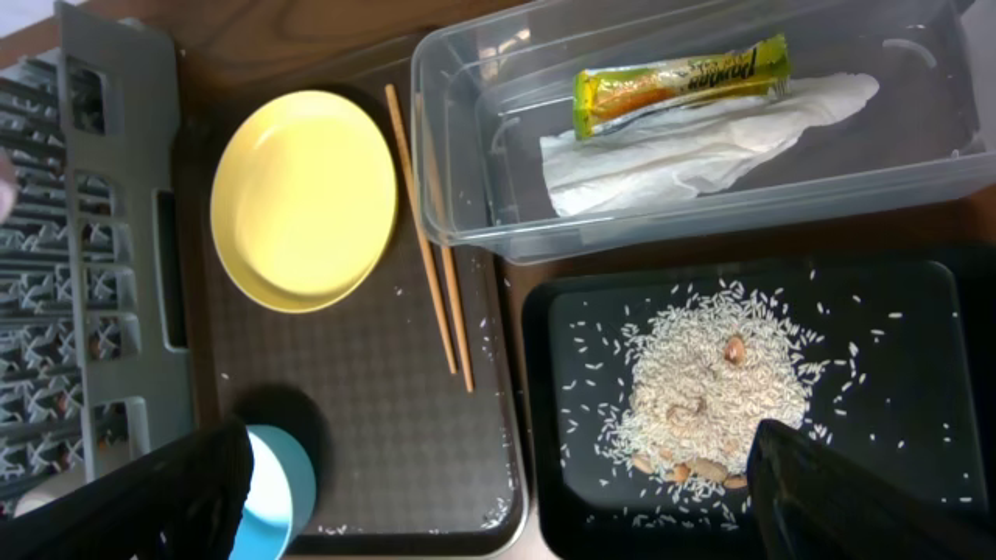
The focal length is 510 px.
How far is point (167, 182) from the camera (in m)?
0.469
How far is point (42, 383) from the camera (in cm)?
51.6
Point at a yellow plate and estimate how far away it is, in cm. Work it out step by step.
Position in the image: (305, 189)
Edge pixels: (303, 92), (303, 311)
Span in pixels = 311 − 92 = 219 px
Actual span ≈ 18.5 cm
Distance = focal length × actual span / span in pixels = 510 × 18.5 / 219 = 43.1 cm
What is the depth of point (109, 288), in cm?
41.2
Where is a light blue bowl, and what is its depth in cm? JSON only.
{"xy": [260, 535], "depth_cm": 42.5}
